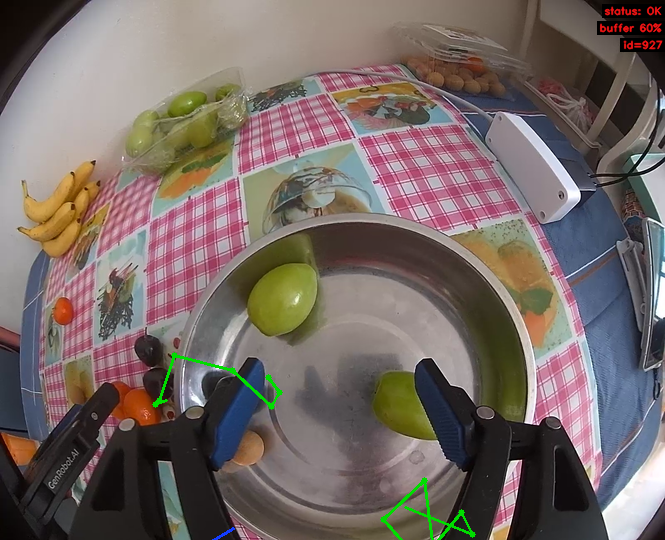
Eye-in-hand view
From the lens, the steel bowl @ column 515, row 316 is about 127mm away.
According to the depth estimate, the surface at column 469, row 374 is 149mm from the camera.
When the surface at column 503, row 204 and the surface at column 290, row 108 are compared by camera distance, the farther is the surface at column 290, row 108.
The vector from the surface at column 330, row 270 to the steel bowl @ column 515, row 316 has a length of 129mm.
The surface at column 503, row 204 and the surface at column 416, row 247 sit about 113mm from each other.
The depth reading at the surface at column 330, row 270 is 180mm.
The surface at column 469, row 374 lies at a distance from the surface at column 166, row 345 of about 242mm.
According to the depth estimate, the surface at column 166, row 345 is 185mm from the camera.
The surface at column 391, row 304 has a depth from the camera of 172mm.
